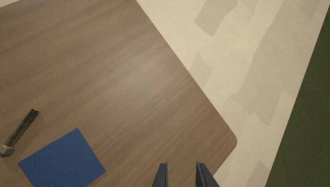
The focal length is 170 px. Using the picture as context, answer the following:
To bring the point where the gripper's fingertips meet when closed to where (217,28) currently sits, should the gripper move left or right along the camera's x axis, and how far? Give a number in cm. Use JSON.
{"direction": "right", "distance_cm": 7.6}

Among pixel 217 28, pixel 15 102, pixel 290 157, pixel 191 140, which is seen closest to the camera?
pixel 15 102

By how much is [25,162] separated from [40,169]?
1.6cm

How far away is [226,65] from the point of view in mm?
272

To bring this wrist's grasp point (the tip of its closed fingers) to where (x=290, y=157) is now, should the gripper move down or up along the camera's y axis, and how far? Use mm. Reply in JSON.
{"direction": "down", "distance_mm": 472}

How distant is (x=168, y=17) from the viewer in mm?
247

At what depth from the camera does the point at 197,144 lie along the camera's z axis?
0.761 ft

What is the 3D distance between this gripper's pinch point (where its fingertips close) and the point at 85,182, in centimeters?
12.7

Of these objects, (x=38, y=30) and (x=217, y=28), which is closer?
(x=38, y=30)

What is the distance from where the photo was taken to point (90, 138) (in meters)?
0.186

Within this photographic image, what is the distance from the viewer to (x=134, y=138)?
20.3 cm

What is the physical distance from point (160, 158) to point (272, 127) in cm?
20.4

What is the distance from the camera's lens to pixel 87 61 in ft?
0.648

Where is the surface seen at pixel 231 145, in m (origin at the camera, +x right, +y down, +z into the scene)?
(0.100, 0.077, 0.252)

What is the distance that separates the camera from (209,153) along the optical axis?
0.236 metres

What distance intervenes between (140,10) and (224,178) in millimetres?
262

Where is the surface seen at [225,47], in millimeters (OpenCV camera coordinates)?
(99, -76, 278)

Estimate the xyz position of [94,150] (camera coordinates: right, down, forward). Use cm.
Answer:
(-7.7, 6.2, 18.6)

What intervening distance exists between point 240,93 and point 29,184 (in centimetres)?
28.8

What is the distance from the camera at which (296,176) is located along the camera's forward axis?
1.358 metres

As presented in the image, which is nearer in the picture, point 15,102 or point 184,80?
point 15,102

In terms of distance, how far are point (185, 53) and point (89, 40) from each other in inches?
5.10

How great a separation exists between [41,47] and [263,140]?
33.3 centimetres

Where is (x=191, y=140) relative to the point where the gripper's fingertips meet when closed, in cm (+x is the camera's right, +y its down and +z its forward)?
(2.7, 1.6, 12.9)

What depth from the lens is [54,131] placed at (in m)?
0.176

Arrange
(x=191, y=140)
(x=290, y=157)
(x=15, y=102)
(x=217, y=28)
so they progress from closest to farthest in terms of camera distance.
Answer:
(x=15, y=102)
(x=191, y=140)
(x=217, y=28)
(x=290, y=157)
